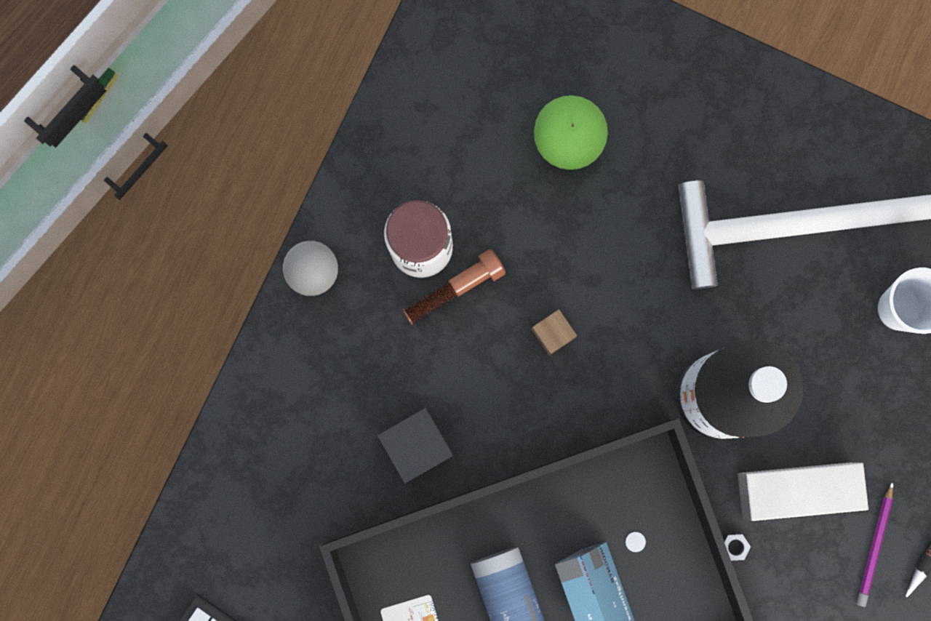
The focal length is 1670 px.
1. I'd like the distance from the camera to the coin near (635, 542).
A: 359 cm B: 172 cm
B
2. Where along the depth axis is the jar near (419, 238), counting from the camera?
A: 40 cm B: 329 cm C: 163 cm D: 80 cm
C
3. What distance separates the block near (802, 491) from the camera?
A: 167 cm B: 288 cm
A
4. 100 cm: is the cube near (415, 445) farther than that from the camera?
A: Yes B: No
A
5. Could you work out the distance between the block near (802, 491) and the coin near (635, 542)?
A: 18 cm B: 29 cm C: 11 cm
A
6. Find how much deeper the spot at pixel (269, 198) is than the spot at pixel (523, 572) in this image.
A: 56 cm B: 85 cm
B
